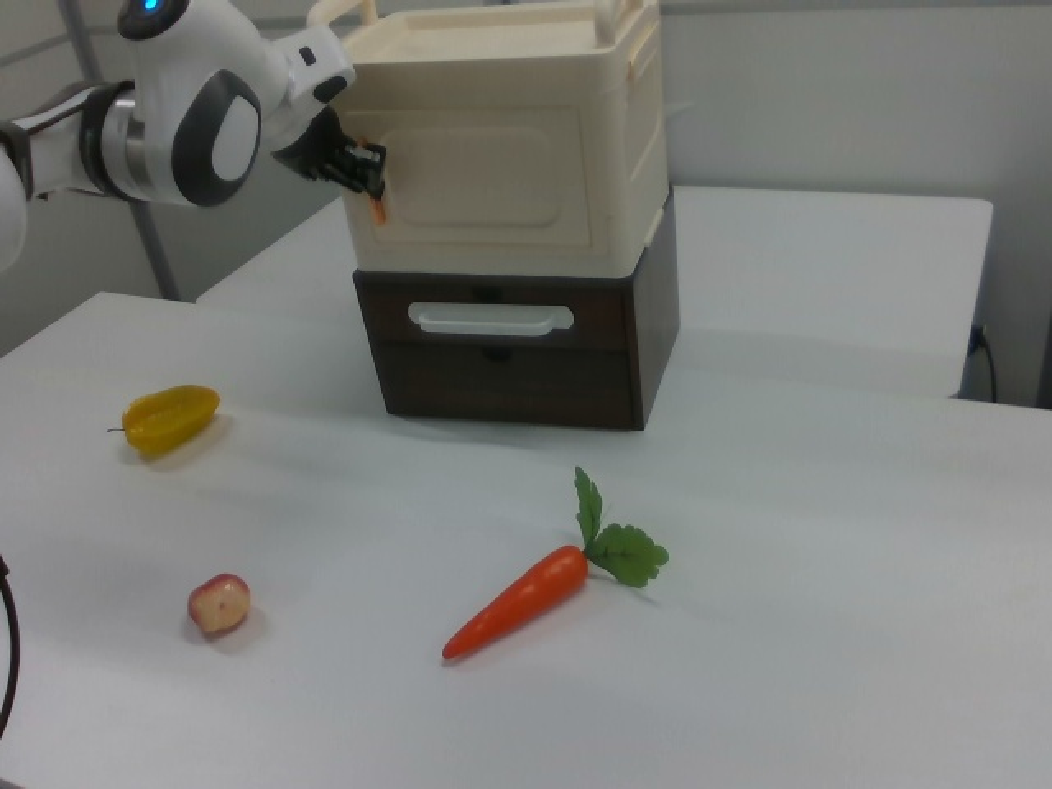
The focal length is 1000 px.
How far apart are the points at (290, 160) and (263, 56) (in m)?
0.131
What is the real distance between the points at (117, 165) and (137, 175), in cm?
2.0
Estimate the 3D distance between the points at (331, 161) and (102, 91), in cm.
23.8
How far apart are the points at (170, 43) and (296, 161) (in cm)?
20.9
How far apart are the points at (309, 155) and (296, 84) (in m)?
0.085
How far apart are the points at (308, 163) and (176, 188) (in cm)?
19.0
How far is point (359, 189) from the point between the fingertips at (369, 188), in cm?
1.1
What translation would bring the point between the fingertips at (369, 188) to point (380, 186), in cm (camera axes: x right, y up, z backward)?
1.6, -0.2, 1.9
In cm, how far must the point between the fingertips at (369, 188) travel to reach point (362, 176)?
5.6
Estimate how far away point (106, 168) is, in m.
0.843
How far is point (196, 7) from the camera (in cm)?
79.6
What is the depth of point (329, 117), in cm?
98.2
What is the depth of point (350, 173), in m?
1.055
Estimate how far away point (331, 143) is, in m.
0.991
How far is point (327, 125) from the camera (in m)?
0.980
